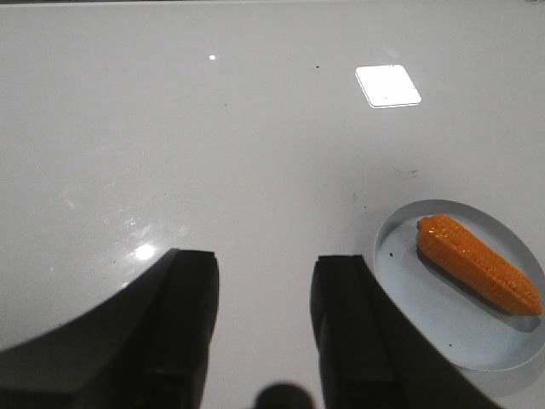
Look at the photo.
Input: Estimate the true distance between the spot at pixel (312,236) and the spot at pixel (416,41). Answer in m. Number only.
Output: 0.441
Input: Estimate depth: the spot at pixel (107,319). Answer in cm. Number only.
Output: 8.0
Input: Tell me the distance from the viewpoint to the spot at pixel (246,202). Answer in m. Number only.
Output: 0.478
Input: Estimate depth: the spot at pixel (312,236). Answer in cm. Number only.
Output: 46.1
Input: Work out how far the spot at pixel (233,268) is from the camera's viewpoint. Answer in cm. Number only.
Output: 42.7
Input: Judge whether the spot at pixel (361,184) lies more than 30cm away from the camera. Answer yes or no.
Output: Yes
